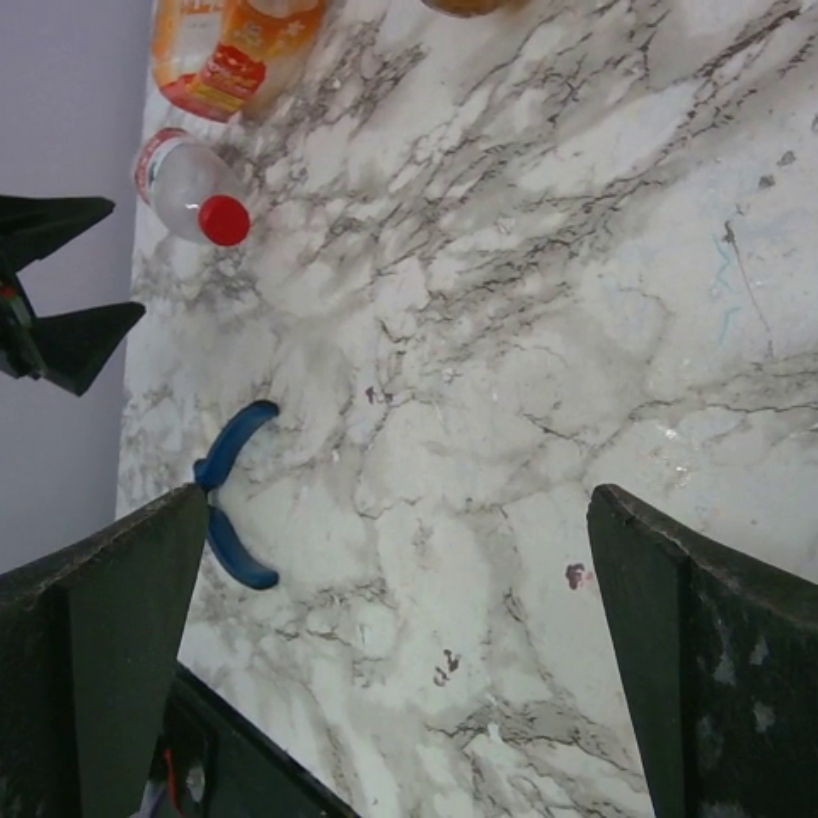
Operator: Is the red cap located at (224, 220) within 53 centimetres of the gripper fingertips along a straight line? (yes/no)
Robot: Yes.
Operator: Looking through the camera, how would the small orange bottle located at (229, 55) have to move, left/right, up/down and forward/back, to end up at the red cap located at (224, 220)?
Robot: Left by 1.0 centimetres, then down by 9.6 centimetres, then forward by 2.6 centimetres.
